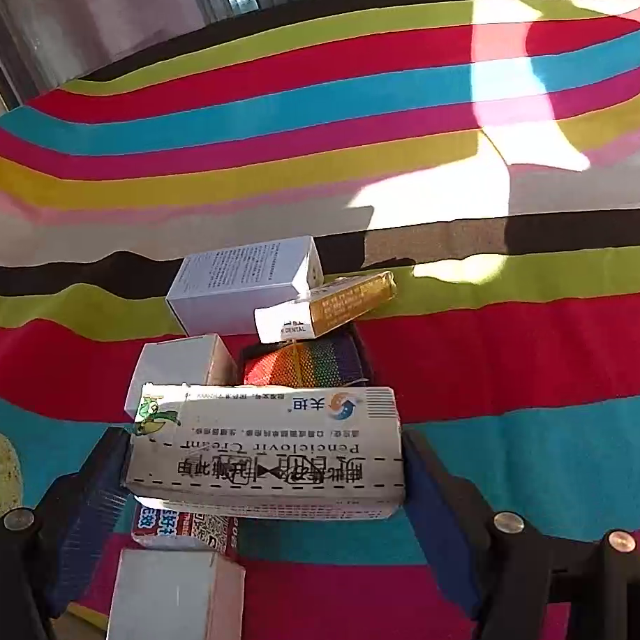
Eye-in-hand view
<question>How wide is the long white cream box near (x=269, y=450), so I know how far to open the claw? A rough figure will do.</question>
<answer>Around 4 cm.</answer>
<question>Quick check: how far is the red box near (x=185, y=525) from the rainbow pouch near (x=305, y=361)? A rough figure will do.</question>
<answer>Around 8 cm.</answer>
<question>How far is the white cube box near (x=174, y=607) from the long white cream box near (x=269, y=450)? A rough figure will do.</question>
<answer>Around 7 cm.</answer>
